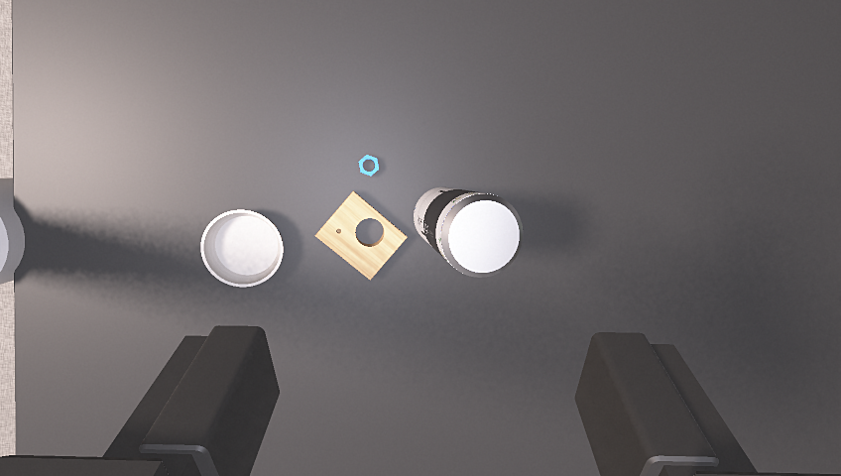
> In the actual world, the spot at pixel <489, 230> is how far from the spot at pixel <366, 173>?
14.8 centimetres
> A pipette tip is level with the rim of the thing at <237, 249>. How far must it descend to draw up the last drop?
1.5 centimetres
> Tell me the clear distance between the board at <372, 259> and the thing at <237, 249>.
2.7 centimetres
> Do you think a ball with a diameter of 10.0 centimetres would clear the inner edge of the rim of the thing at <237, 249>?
No
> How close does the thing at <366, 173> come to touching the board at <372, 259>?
1.7 centimetres
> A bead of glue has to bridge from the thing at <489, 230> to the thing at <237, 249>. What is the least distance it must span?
11.3 centimetres
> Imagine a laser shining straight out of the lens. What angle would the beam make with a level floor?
78 deg
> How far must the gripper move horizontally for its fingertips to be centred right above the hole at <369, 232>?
1.1 centimetres
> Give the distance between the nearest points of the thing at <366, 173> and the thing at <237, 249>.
8.4 centimetres
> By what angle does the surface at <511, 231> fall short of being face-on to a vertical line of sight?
0 deg
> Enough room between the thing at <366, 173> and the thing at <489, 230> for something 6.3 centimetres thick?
No
